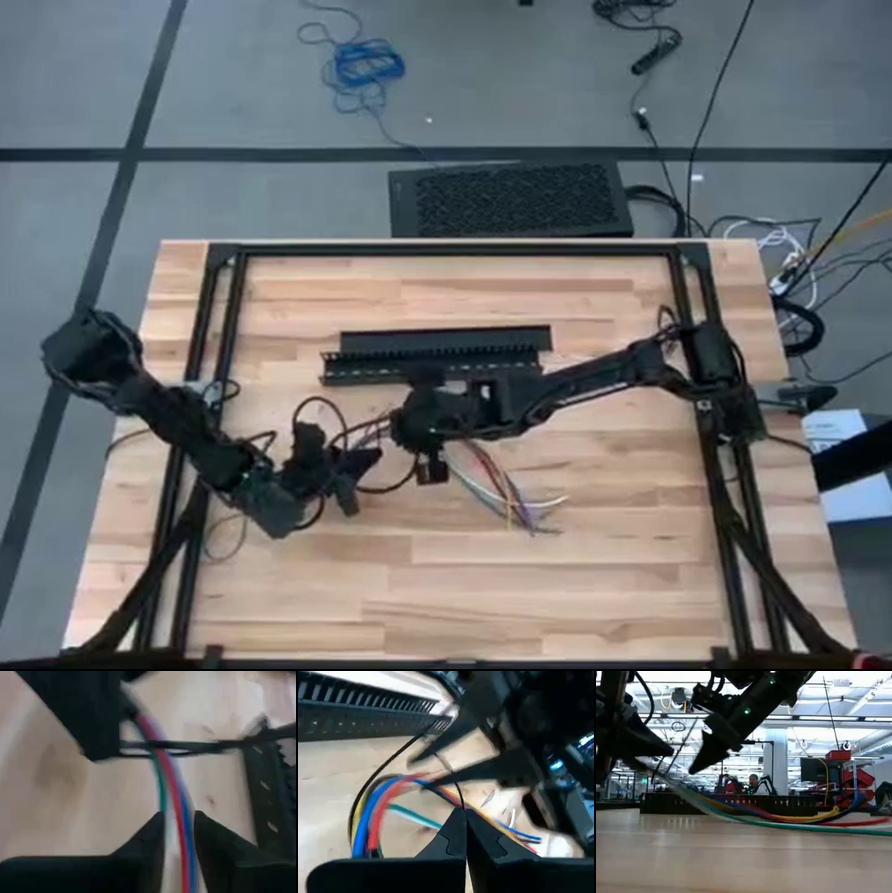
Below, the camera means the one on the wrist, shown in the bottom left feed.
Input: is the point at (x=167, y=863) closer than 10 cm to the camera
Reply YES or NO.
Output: NO
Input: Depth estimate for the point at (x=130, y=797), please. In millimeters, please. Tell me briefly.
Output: In camera coordinates, the point at (x=130, y=797) has a depth of 196 mm.
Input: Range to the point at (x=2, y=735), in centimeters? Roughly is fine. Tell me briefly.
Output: From the lens, the point at (x=2, y=735) is about 20 cm away.
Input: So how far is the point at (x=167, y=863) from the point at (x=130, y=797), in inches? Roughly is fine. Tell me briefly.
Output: The distance separating the point at (x=167, y=863) and the point at (x=130, y=797) is roughly 3 in.
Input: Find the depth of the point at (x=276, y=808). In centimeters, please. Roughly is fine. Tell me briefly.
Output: From the viewpoint of this photo, the point at (x=276, y=808) is 18 cm away.
